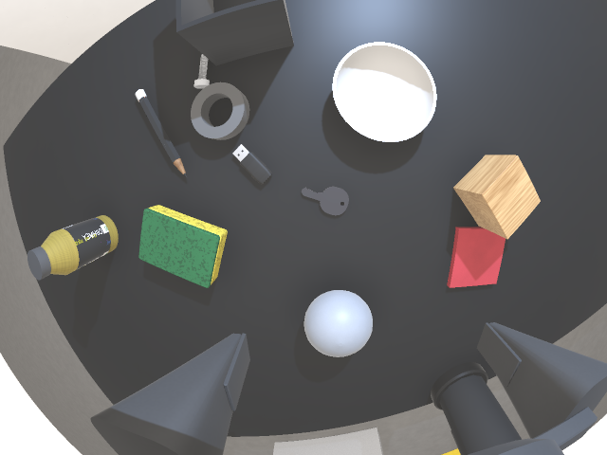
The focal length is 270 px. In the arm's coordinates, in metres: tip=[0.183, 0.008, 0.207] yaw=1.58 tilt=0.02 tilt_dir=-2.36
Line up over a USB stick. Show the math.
USB stick: pixel (252, 164)
Spot straight below the gripper: (339, 223)
Gap right in the image ≈ -0.081 m
Gap up in the image ≈ 0.057 m
Image right, in the arm's axes = (cos(yaw), sin(yaw)) = (cos(1.58), sin(1.58)) = (-0.009, 1.000)
Image up, in the arm's axes = (-sin(yaw), cos(yaw)) = (-1.000, -0.009)
Move = gap right * image right + gap up * image up = -0.081 * (-0.009, 1.000) + 0.057 * (-1.000, -0.009) = (-0.056, -0.082) m
New position = tip + move = (0.183, 0.008) + (-0.056, -0.082) = (0.127, -0.074) m
Distance to move = sqrt((-0.056)^2 + (-0.082)^2) = 0.099 m
Lined up to begin with (within 0.02 m)? 0.099 >= 0.02, so no
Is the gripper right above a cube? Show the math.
Cube: pixel (498, 193)
Spot straight below the gripper: (339, 223)
Gap right in the image ≈ 0.135 m
Gap up in the image ≈ 0.042 m
Image right, in the arm's axes = (cos(yaw), sin(yaw)) = (cos(1.58), sin(1.58)) = (-0.009, 1.000)
Image up, in the arm's axes = (-sin(yaw), cos(yaw)) = (-1.000, -0.009)
Move = gap right * image right + gap up * image up = 0.135 * (-0.009, 1.000) + 0.042 * (-1.000, -0.009) = (-0.043, 0.135) m
New position = tip + move = (0.183, 0.008) + (-0.043, 0.135) = (0.140, 0.143) m
Distance to move = sqrt((-0.043)^2 + 0.135^2) = 0.142 m
Lined up (within 0.02 m)? 0.142 >= 0.02, so no
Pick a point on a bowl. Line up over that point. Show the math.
Bowl: pixel (384, 92)
Spot straight below the gripper: (339, 223)
Gap right in the image ≈ 0.039 m
Gap up in the image ≈ 0.129 m
Image right, in the arm's axes = (cos(yaw), sin(yaw)) = (cos(1.58), sin(1.58)) = (-0.009, 1.000)
Image up, in the arm's axes = (-sin(yaw), cos(yaw)) = (-1.000, -0.009)
Move = gap right * image right + gap up * image up = 0.039 * (-0.009, 1.000) + 0.129 * (-1.000, -0.009) = (-0.129, 0.038) m
New position = tip + move = (0.183, 0.008) + (-0.129, 0.038) = (0.054, 0.046) m
Distance to move = sqrt((-0.129)^2 + 0.038^2) = 0.134 m
Lined up to begin with (within 0.02 m)? 0.134 >= 0.02, so no
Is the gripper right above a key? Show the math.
Key: pixel (329, 199)
Spot straight below the gripper: (339, 223)
Gap right in the image ≈ -0.011 m
Gap up in the image ≈ 0.024 m
Image right, in the arm's axes = (cos(yaw), sin(yaw)) = (cos(1.58), sin(1.58)) = (-0.009, 1.000)
Image up, in the arm's axes = (-sin(yaw), cos(yaw)) = (-1.000, -0.009)
Move = gap right * image right + gap up * image up = -0.011 * (-0.009, 1.000) + 0.024 * (-1.000, -0.009) = (-0.024, -0.011) m
New position = tip + move = (0.183, 0.008) + (-0.024, -0.011) = (0.159, -0.003) m
Distance to move = sqrt((-0.024)^2 + (-0.011)^2) = 0.026 m
Lined up (within 0.02 m)? 0.026 >= 0.02, so no
